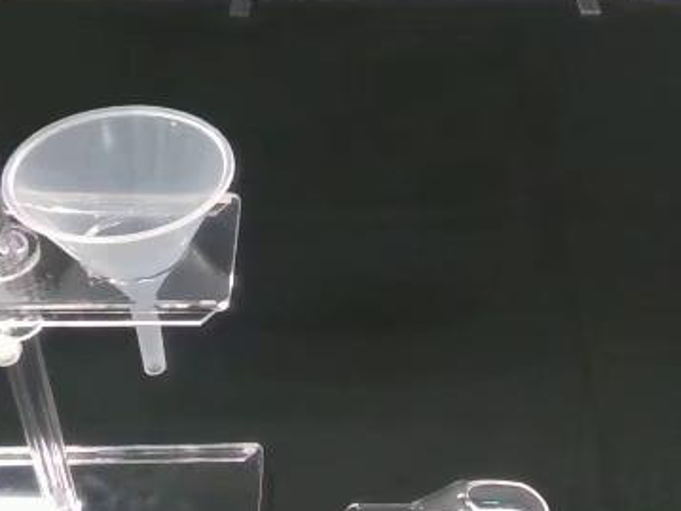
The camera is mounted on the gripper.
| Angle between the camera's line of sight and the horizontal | 40° |
